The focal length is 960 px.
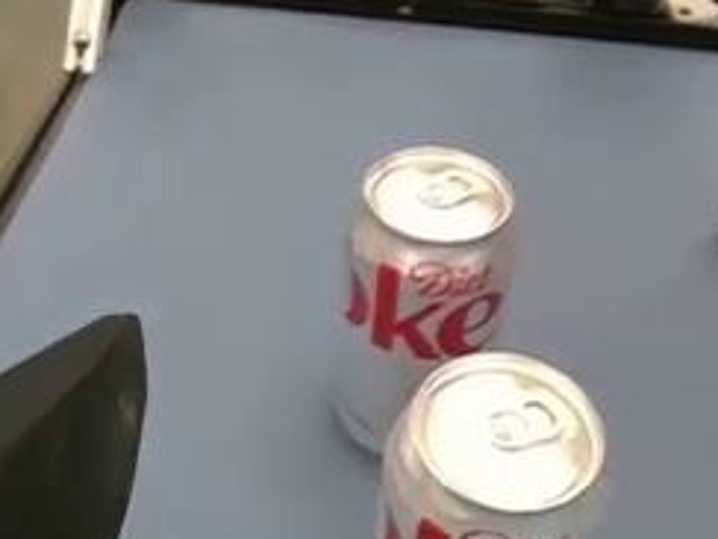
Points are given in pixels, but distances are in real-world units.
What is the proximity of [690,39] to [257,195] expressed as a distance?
0.362 m

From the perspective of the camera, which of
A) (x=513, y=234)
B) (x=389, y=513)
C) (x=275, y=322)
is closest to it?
(x=389, y=513)

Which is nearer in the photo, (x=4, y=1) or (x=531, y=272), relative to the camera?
(x=531, y=272)

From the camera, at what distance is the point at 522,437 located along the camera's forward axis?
0.267 meters

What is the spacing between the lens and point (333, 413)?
16.70 inches

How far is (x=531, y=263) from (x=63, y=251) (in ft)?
0.796

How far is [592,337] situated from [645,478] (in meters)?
0.084

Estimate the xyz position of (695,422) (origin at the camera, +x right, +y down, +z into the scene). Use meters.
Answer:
(0.155, 0.070, 0.432)

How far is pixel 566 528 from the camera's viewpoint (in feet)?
0.838

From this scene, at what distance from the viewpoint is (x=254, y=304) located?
1.550 ft

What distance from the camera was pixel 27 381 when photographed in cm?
8.8

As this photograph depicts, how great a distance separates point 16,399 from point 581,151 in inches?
21.20

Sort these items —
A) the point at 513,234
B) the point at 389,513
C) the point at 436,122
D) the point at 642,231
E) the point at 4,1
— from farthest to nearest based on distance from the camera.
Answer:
the point at 4,1 → the point at 436,122 → the point at 642,231 → the point at 513,234 → the point at 389,513

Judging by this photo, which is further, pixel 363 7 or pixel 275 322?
pixel 363 7

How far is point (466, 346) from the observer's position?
357 millimetres

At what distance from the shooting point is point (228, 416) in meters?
0.420

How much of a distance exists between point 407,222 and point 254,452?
13.1 cm

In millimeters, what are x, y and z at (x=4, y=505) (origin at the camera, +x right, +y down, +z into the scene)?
(-27, 18, 74)

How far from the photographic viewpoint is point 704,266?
1.685 feet

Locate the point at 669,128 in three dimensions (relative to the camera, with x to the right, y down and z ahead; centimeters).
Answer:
(20.6, -9.3, 61.5)

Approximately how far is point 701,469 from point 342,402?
159 mm

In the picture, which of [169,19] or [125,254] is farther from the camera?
[169,19]

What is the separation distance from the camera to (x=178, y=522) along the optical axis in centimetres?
37.9
